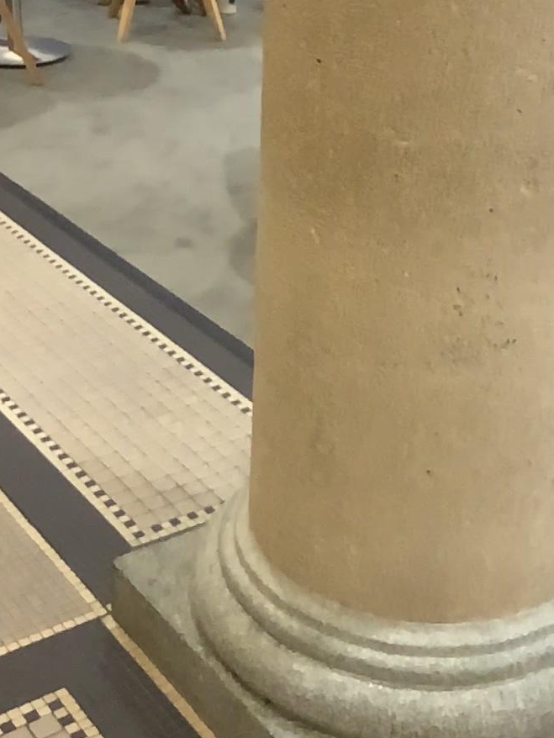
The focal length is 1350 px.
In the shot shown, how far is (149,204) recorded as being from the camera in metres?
4.05

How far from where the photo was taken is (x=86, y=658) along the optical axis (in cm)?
224

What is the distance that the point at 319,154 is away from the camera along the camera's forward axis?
1669 millimetres

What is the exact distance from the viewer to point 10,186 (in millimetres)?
4182

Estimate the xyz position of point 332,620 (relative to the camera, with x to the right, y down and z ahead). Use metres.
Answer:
(0.08, 0.36, 1.94)

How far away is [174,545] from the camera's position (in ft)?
7.52

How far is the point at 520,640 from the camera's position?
6.36ft

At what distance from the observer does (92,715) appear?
6.95 ft

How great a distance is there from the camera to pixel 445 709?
1.90 m

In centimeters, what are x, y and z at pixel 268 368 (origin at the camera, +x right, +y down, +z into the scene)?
(-1, 0, 186)

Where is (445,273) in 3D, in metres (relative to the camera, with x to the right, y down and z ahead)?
(0.21, -0.12, 1.66)

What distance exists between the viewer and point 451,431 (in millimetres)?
1766
